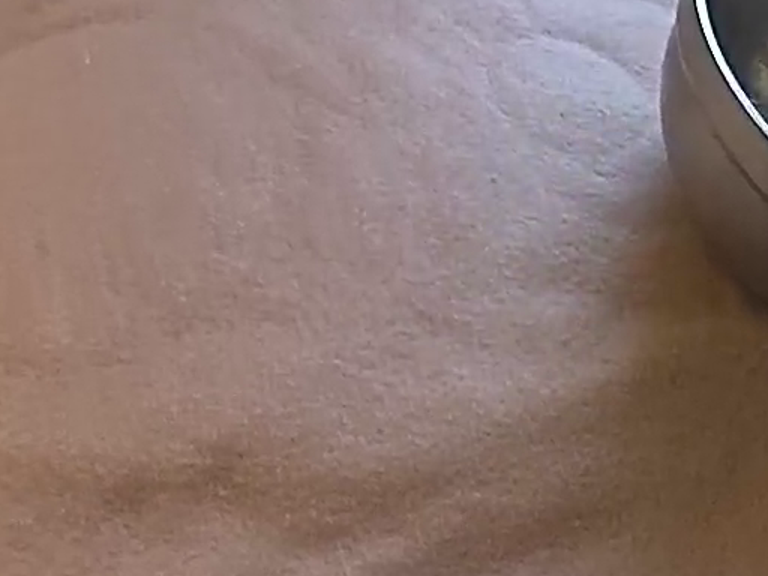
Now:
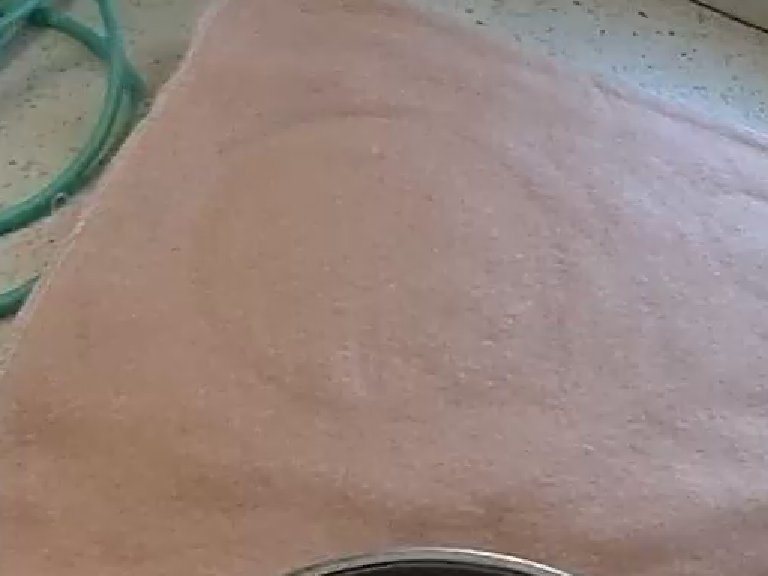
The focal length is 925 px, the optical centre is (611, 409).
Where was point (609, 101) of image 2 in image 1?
out of view
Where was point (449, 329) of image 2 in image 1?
[167, 247]
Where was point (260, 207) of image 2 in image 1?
out of view
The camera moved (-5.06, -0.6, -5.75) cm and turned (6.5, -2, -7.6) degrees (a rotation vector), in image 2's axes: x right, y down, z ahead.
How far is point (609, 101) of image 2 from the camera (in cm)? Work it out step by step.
Same point in image 1: out of view, so can't triangulate
Depth by eye ≈ 35.5 cm
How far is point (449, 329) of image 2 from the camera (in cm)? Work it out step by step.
Same point in image 1: (167, 247)
Lens distortion: too large to triangulate
Depth by eye ≈ 27.6 cm
